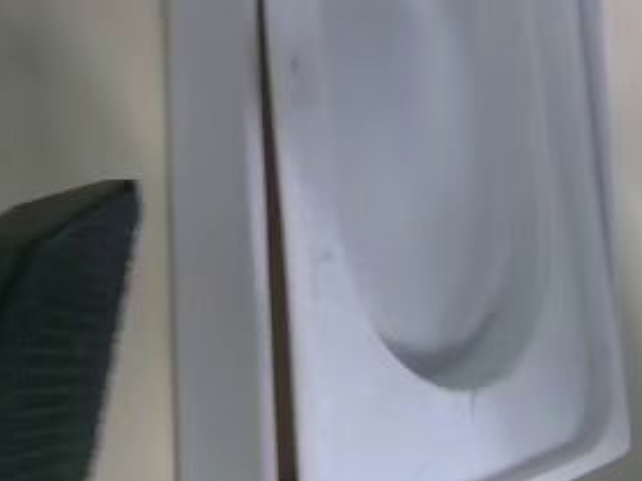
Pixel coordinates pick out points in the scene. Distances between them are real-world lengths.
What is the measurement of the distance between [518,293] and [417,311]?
0.027m

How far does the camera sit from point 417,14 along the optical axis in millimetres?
166

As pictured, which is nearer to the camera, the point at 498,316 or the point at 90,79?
the point at 90,79

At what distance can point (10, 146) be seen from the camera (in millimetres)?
115

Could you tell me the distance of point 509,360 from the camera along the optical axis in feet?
0.552

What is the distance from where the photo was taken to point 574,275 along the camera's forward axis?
0.181m

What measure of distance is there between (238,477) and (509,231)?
8.0 centimetres

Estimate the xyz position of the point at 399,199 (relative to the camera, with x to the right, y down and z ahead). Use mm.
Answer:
(14, -7, 159)

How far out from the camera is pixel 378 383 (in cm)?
13.6

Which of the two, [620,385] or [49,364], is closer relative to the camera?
[49,364]

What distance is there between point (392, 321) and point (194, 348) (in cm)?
4.0

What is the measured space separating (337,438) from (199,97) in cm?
5.1

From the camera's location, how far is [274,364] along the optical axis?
123 mm

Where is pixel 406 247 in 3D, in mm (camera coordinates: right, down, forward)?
(15, 1, 159)

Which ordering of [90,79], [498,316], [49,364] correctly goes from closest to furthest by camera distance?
[49,364]
[90,79]
[498,316]

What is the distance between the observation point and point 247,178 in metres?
0.118

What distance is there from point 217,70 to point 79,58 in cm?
1.9

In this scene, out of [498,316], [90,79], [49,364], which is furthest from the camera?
[498,316]

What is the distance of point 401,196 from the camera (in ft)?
0.524

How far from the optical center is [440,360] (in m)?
0.162

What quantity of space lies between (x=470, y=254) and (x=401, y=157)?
0.025m

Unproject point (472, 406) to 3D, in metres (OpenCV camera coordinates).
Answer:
(0.026, 0.028, 0.155)
